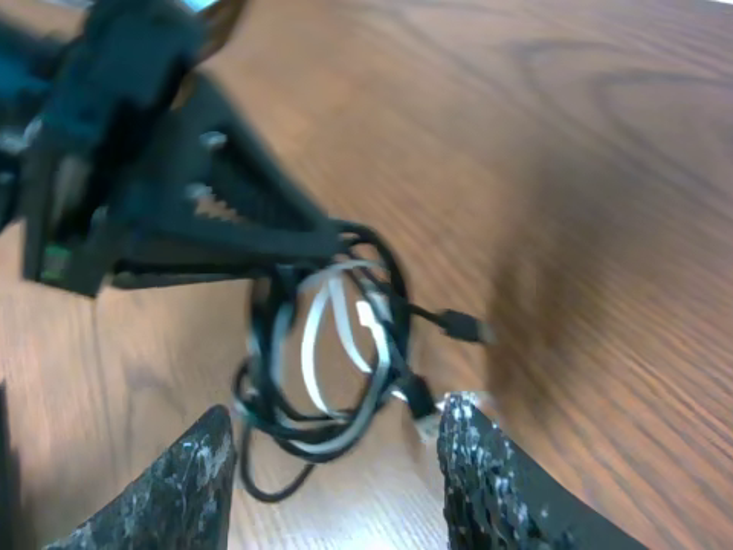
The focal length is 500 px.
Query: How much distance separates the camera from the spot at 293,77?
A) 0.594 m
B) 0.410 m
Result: A
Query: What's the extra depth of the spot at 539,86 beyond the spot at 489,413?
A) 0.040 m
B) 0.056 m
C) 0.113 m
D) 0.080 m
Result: C
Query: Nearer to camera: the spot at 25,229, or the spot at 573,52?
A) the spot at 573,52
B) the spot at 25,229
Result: B
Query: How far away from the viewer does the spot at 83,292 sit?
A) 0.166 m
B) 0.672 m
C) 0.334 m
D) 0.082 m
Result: A
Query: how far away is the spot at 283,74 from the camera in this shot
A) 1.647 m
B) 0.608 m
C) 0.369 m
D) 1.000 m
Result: B
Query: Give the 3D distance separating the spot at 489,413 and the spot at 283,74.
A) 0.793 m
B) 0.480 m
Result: B
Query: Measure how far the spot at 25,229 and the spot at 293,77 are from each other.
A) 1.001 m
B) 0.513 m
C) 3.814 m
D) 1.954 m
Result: B
